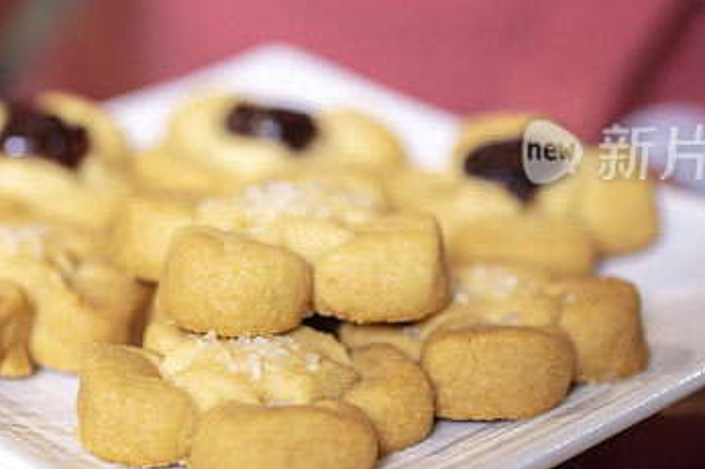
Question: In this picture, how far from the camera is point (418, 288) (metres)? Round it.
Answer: about 0.42 m

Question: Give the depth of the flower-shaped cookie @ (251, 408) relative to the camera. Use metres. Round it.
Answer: about 0.39 m

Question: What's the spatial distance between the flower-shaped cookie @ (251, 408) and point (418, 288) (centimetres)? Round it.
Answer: about 5 cm

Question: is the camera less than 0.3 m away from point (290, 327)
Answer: no

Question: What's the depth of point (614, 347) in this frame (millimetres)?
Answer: about 429 mm

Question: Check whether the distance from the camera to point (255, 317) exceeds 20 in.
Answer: no

